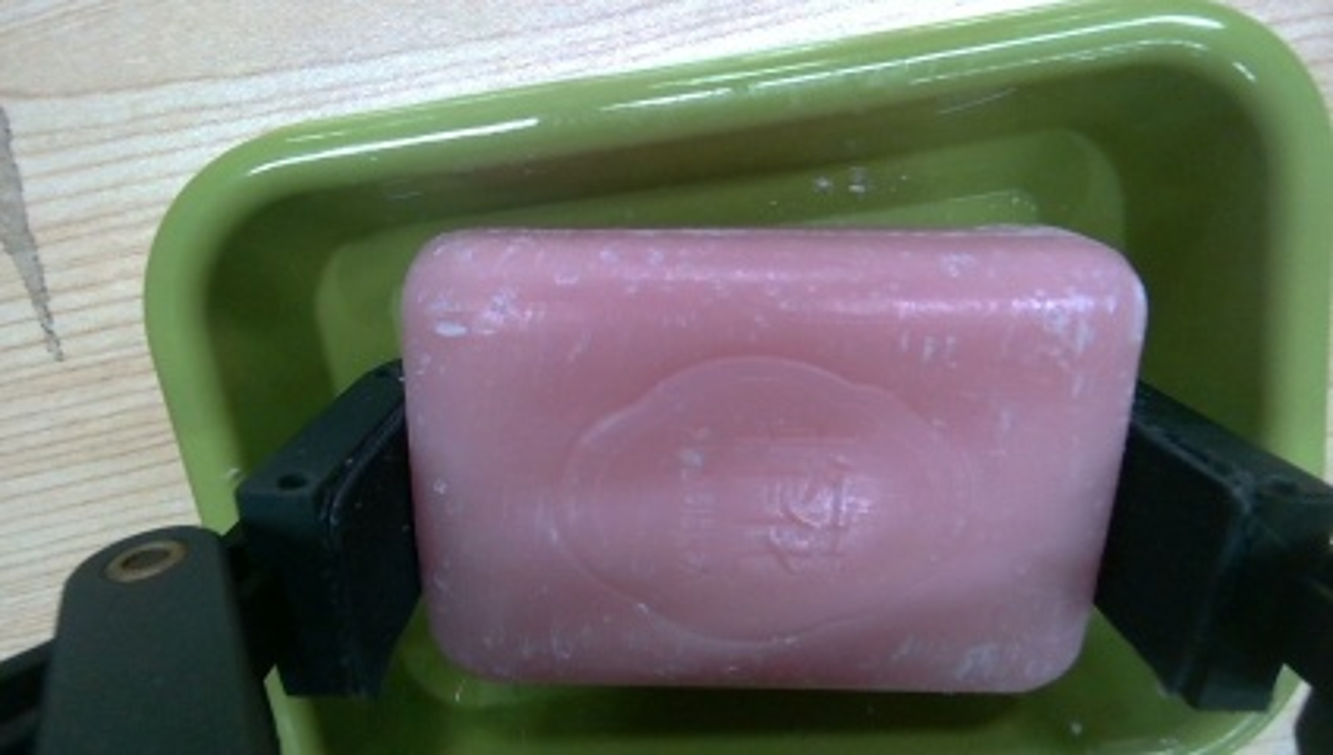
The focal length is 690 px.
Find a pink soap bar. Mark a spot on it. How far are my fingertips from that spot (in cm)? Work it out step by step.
Where the fingertips would meet: pixel (727, 390), depth ≈ 11.2 cm
Pink soap bar: pixel (765, 432), depth ≈ 6.6 cm
Forward = object depth - fingertip depth = 6.6 - 11.2 = -4.6 cm
Right of the fingertips ≈ 0.0 cm
Down from the fingertips ≈ 0.3 cm
Straight-line distance = √(forward² + right² + down²) = √((-4.6)² + 0.0² + 0.3²) = 4.6 cm
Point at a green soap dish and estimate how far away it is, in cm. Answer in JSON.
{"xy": [1117, 121], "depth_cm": 7.9}
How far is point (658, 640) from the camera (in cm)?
7.3
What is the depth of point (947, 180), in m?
0.09
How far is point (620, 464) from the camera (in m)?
0.07
